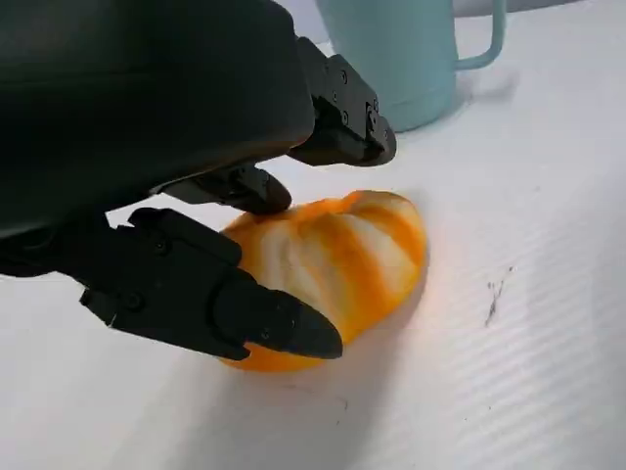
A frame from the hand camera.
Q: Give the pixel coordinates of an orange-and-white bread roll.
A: (x=337, y=258)
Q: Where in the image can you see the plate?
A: plate not visible
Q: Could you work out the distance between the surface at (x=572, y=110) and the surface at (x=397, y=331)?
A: 17.3 centimeters
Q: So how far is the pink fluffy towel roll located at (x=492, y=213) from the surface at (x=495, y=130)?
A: not visible
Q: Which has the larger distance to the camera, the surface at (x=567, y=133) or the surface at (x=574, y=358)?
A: the surface at (x=567, y=133)
